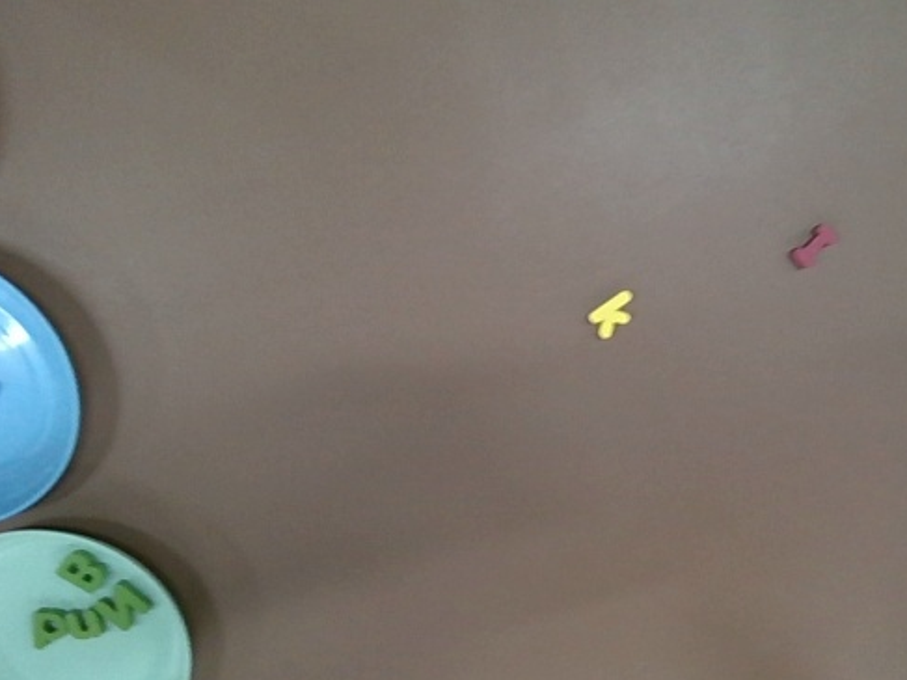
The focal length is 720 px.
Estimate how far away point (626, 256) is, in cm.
52.0
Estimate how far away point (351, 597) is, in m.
0.574
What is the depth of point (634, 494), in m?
0.571
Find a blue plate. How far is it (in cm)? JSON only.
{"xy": [19, 371], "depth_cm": 50.0}
